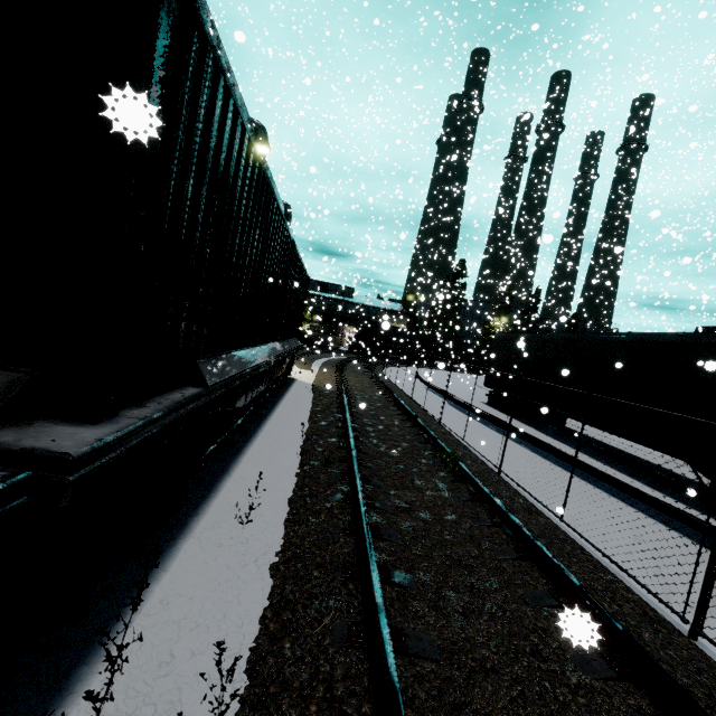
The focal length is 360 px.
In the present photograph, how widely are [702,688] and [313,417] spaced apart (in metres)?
7.46

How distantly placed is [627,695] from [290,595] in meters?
2.61

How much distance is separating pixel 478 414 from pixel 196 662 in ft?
48.8

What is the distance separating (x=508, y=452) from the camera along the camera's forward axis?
35.7ft

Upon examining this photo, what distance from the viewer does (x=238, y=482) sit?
4.67 meters

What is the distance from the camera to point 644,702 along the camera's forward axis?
2584mm

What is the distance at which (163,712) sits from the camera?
6.41 ft

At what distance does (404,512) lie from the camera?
189 inches

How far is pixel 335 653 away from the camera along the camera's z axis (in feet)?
8.15

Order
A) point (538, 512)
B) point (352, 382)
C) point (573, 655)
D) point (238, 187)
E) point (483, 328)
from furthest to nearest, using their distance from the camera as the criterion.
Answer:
point (483, 328)
point (352, 382)
point (538, 512)
point (238, 187)
point (573, 655)

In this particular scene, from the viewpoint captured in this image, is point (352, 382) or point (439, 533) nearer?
point (439, 533)

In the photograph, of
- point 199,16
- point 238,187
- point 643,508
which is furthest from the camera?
point 643,508

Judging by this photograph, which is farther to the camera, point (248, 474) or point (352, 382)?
point (352, 382)

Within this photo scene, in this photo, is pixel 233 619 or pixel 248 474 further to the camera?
pixel 248 474

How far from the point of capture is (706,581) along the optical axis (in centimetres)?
356

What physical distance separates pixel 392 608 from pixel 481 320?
70999 mm

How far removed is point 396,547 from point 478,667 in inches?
55.4

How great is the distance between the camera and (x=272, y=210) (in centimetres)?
557

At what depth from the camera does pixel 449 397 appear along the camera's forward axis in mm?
19453

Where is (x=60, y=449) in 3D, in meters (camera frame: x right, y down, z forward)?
(-1.33, 0.41, 1.60)

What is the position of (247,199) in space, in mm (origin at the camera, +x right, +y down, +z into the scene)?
(-1290, -1853, 4191)

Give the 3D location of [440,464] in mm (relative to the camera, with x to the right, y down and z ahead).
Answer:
(1613, 2096, 7023)

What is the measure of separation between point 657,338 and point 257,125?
2827 cm
